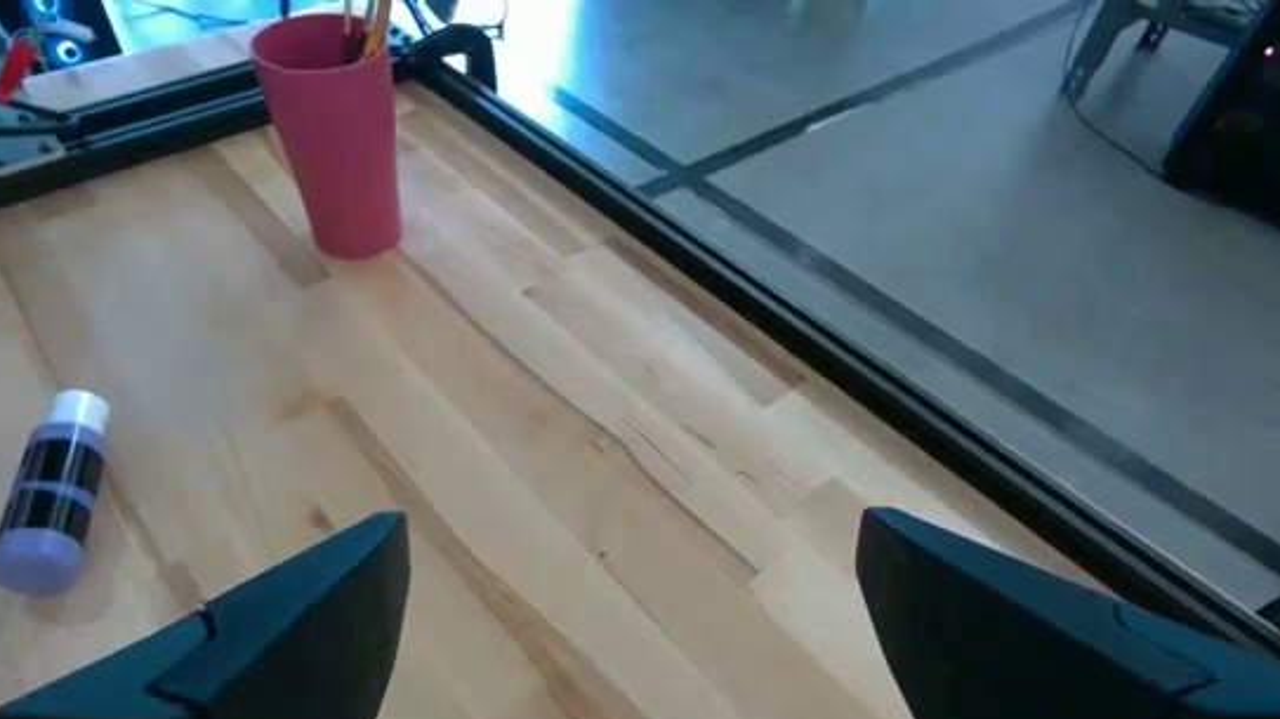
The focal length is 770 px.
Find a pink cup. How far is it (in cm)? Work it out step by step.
Position in the image: (331, 95)
Edges: (287, 151), (392, 115)
Size in the image = √((392 − 287)² + (151 − 115)²) = 111 px
True size ≈ 6.5 cm
Distance from the camera = focal length × true size / size in the image = 770 × 6.5 / 111 = 45.1 cm
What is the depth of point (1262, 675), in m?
0.062
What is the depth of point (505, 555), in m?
0.365
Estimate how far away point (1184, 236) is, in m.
2.004
